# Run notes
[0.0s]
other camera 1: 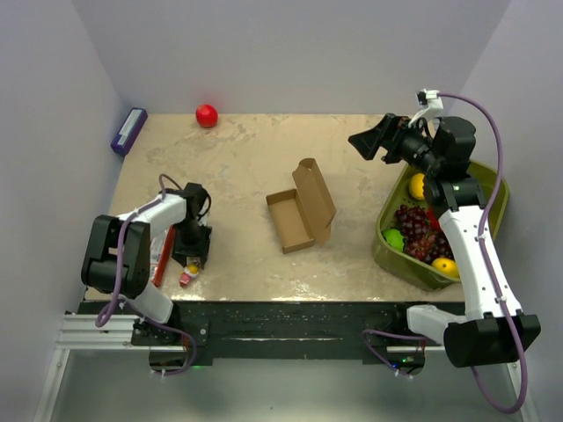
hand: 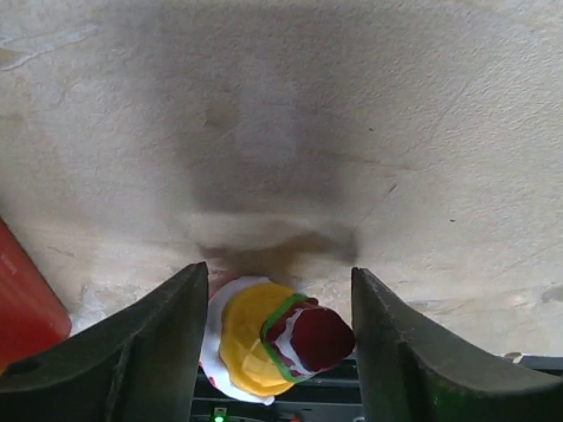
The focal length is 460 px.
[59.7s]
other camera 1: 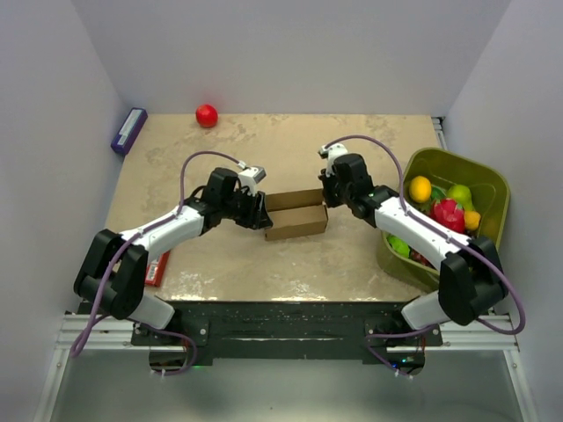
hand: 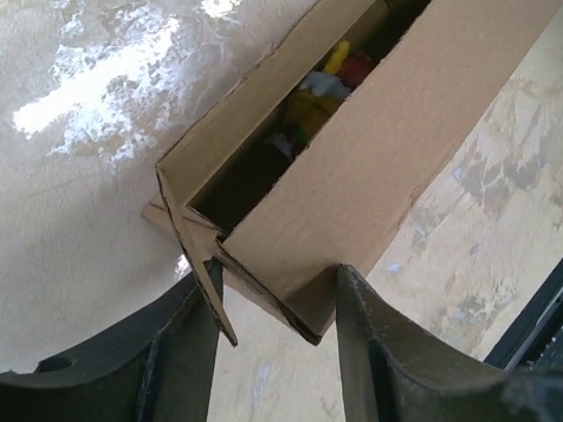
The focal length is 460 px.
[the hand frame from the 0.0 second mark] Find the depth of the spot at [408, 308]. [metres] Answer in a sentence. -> The z-distance from the camera to the spot at [408, 308] is 0.103 m.
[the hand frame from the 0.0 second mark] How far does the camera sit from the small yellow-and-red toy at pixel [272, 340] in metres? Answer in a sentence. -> The scene depth at the small yellow-and-red toy at pixel [272, 340] is 0.130 m.
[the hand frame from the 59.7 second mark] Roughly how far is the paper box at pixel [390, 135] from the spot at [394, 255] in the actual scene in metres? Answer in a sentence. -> The segment joining the paper box at pixel [390, 135] and the spot at [394, 255] has a length of 0.138 m.
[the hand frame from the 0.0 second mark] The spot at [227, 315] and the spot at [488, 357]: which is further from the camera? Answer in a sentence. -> Of the pair the spot at [227, 315] and the spot at [488, 357], the one farther out is the spot at [227, 315].
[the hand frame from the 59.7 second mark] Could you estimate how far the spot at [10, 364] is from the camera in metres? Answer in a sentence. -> The spot at [10, 364] has a depth from the camera of 0.193 m.
